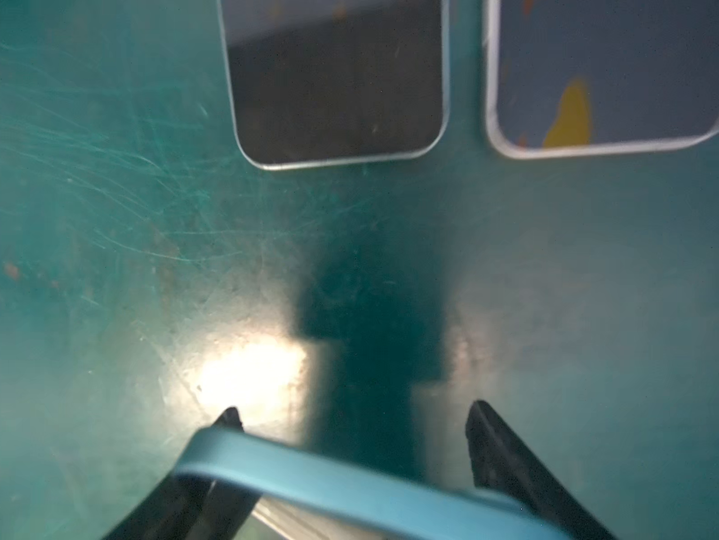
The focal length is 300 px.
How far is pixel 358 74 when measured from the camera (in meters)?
0.094

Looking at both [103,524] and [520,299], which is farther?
[103,524]

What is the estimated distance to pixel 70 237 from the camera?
0.115 m

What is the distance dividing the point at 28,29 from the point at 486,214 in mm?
173

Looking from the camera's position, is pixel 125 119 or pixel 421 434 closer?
pixel 125 119

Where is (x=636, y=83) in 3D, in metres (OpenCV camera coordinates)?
(0.086, -0.055, 0.093)

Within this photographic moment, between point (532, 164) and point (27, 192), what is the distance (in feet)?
0.618

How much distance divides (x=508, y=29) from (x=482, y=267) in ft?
0.234

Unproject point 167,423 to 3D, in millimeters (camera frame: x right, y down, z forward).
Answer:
(-84, 62, 134)

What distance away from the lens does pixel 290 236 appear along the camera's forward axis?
11.2cm

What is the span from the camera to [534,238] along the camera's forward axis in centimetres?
10.8

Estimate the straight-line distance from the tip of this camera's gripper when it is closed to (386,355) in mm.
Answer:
31

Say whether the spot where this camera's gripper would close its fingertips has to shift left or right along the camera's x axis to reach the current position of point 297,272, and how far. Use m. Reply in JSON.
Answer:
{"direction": "left", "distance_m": 0.019}

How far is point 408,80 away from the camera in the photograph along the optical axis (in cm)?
9.4

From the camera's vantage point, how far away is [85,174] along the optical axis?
10.9 cm

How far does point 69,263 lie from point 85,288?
0.011 metres

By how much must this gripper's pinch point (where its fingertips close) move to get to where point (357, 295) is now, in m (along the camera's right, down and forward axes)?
(0.004, -0.035, 0.018)

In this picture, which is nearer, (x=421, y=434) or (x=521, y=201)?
(x=521, y=201)

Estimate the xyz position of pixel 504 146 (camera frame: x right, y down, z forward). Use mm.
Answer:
(48, -38, 100)

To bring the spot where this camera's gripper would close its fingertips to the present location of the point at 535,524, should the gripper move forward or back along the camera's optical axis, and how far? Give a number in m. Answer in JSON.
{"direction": "back", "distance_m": 0.044}

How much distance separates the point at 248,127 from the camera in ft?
0.330

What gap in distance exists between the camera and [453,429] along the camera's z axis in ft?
0.421

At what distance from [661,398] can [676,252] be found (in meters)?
0.053

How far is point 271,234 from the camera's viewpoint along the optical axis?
11.2 centimetres

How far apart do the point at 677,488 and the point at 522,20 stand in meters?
0.174
